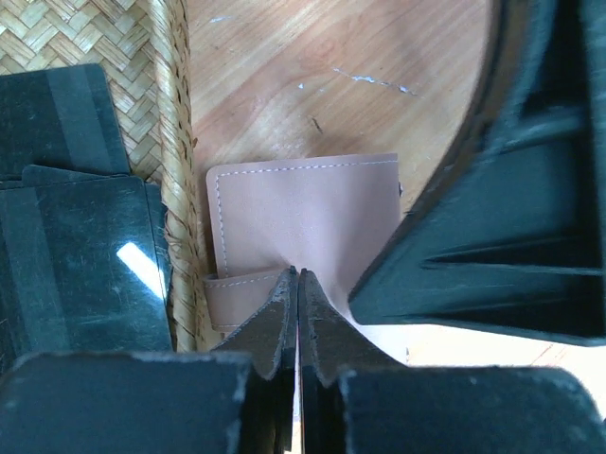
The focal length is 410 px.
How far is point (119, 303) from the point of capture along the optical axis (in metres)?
0.15

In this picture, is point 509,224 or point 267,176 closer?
point 509,224

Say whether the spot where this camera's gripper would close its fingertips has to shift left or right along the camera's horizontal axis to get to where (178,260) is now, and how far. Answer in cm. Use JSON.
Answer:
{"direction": "left", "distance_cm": 4.3}

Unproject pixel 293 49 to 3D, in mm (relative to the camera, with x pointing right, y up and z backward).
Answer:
(-4, 72, -165)

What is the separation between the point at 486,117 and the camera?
0.10 metres

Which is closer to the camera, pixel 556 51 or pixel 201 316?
pixel 556 51

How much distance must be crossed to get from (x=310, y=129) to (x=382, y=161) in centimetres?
3.4

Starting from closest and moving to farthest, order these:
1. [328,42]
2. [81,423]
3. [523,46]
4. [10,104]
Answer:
[81,423] < [523,46] < [10,104] < [328,42]

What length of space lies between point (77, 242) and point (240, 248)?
5.9cm

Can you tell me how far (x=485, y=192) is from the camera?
0.364 ft

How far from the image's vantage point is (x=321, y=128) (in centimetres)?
17.3

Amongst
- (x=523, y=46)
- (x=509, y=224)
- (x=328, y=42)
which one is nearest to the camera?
(x=523, y=46)

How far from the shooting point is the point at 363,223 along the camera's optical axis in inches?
6.27

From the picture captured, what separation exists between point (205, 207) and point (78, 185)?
1.81 inches

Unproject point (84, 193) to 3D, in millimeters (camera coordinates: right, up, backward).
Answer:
(-79, 12, -148)

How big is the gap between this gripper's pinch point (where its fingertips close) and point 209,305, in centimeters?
3.7

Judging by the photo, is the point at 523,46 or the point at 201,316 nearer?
the point at 523,46

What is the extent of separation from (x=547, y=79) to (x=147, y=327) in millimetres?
150

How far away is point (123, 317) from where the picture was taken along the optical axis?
0.506 ft

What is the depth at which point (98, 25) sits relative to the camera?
147mm

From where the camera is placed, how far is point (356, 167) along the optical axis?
0.16 metres

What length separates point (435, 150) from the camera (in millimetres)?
187

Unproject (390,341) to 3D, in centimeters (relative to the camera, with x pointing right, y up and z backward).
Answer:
(4.0, -5.3, -18.7)

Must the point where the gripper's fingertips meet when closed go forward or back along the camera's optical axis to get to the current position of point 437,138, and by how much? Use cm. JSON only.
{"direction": "forward", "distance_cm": 3.7}

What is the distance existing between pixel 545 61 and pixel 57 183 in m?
0.15

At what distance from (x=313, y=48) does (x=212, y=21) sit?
0.04 m

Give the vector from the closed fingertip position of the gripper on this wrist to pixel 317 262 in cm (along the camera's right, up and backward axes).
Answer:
(0.7, 0.5, -1.0)
